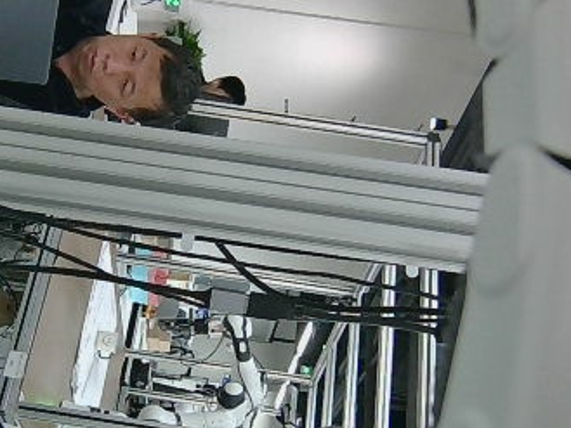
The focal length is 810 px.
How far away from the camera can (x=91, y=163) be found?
498mm

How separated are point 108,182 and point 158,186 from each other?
32 millimetres

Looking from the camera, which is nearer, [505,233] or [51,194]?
[505,233]

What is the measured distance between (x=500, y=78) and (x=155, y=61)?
1437mm

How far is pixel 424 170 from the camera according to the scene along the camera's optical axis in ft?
1.731

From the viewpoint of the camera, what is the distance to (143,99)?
59.28 inches

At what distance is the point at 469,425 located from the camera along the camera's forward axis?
8.4 centimetres

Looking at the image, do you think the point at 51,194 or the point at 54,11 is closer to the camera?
the point at 51,194

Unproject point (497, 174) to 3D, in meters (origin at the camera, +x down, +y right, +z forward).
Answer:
(-0.004, 0.024, 0.095)

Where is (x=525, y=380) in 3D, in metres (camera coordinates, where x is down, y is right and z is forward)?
(0.016, 0.023, 0.081)

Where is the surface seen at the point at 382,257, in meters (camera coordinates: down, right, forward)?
(0.028, 0.060, 0.517)

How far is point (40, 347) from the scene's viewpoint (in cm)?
234.9

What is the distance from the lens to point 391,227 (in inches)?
20.09

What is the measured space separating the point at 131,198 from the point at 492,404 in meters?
0.432

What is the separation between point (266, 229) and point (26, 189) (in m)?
0.151

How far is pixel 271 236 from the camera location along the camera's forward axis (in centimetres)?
50.9

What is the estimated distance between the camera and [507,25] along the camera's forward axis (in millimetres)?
105

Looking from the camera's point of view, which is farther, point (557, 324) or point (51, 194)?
point (51, 194)

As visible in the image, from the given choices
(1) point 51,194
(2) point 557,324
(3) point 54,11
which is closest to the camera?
(2) point 557,324

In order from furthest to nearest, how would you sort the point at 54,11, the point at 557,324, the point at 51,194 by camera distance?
the point at 54,11, the point at 51,194, the point at 557,324

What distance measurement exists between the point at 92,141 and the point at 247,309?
0.147 meters

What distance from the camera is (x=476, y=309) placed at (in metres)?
0.088
